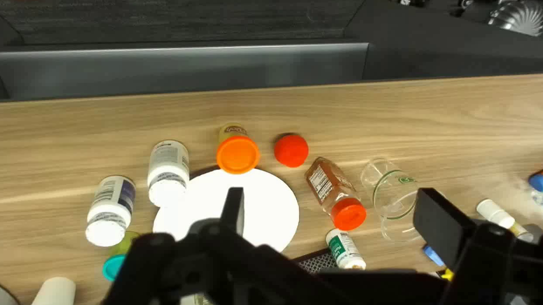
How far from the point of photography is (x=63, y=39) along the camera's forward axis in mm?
1214

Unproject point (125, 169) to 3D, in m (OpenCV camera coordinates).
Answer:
(-0.189, 0.022, 0.415)

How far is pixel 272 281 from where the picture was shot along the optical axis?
0.273ft

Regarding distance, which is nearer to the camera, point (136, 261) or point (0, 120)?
point (136, 261)

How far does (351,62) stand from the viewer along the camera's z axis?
1.185m

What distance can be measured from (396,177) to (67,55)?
101.1cm

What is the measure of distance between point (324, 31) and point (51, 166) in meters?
1.256

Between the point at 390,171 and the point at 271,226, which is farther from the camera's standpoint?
the point at 271,226

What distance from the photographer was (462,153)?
1.776 feet

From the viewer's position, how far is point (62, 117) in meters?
0.364

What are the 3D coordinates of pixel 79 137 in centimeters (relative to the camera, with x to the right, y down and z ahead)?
(-22.8, -1.8, 38.0)

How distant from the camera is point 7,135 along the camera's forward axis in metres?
0.360

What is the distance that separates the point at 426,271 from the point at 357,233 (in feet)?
0.831

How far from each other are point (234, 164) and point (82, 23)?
1.167 m

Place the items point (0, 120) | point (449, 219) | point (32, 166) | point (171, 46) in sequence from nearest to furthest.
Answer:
point (449, 219), point (0, 120), point (32, 166), point (171, 46)

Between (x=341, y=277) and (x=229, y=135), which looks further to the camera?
(x=229, y=135)

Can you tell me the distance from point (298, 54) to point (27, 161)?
35.81 inches

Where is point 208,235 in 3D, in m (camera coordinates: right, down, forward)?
(-0.022, 0.029, 0.111)

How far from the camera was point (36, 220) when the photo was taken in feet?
1.388

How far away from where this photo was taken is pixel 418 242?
648mm

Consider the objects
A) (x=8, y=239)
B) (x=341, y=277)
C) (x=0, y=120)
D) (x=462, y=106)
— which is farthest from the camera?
(x=462, y=106)

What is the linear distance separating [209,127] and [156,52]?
0.731 m

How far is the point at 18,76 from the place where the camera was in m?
0.978
